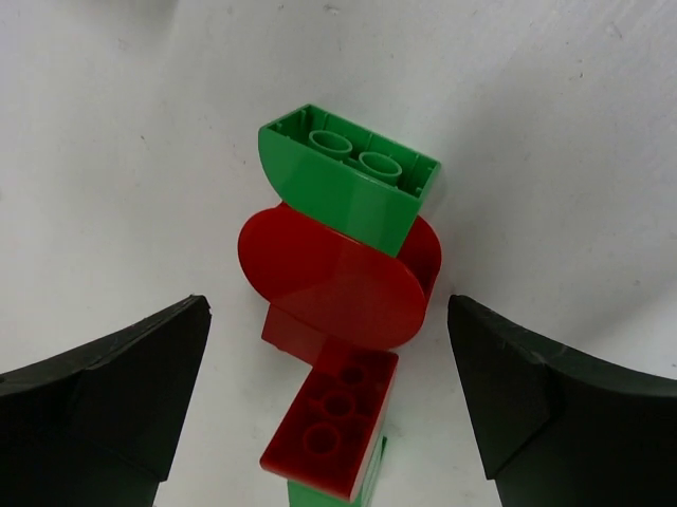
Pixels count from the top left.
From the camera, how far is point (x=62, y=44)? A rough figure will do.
About 16 centimeters.
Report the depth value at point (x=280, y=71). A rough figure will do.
Its depth is about 13 centimeters.
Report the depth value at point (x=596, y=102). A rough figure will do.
11 centimeters.
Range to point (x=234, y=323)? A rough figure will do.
Close to 20 centimeters.
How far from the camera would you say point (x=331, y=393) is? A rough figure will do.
Point (x=331, y=393) sits about 16 centimeters away.
